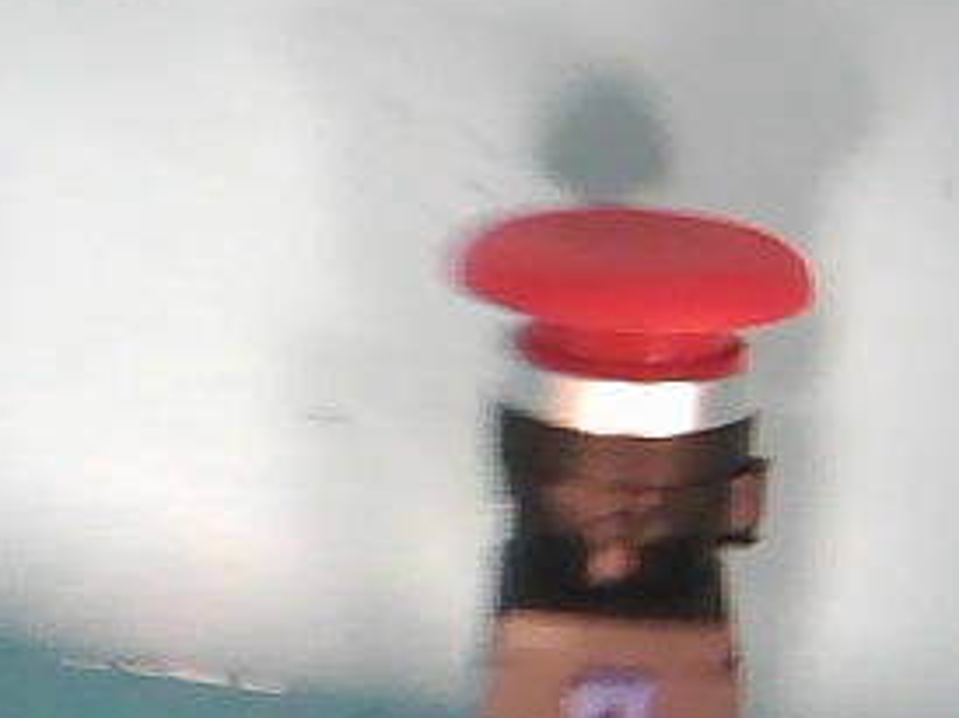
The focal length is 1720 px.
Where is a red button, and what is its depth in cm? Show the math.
Pixel: (631, 295)
Endpoints: (477, 294), (810, 294)
Span in pixels = 810 − 477 = 333 px
True span ≈ 3.5 cm
Depth = focal length × true span ÷ span in pixels = 1720 × 3.5 ÷ 333 = 18.1 cm
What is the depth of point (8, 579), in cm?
23.2
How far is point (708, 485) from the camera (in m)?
0.184
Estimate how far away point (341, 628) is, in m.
0.232
